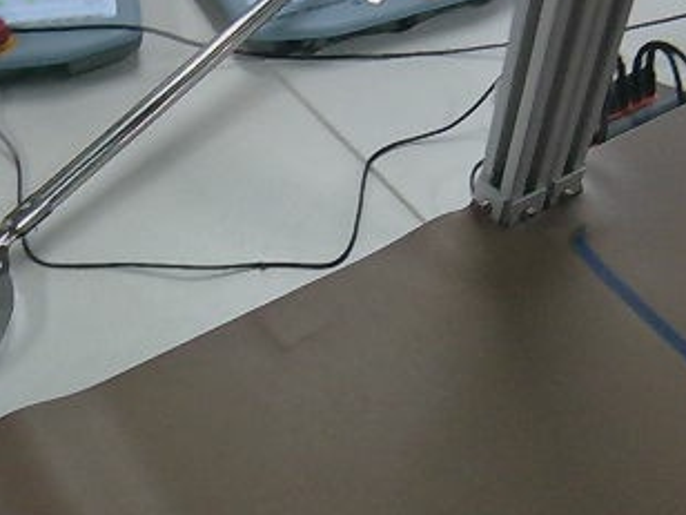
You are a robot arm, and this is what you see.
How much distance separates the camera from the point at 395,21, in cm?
about 84 centimetres

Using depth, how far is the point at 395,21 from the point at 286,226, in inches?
about 10 inches

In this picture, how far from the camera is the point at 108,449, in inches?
about 18 inches

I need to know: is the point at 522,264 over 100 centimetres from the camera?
no

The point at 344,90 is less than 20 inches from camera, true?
no

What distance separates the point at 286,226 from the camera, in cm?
about 66 centimetres

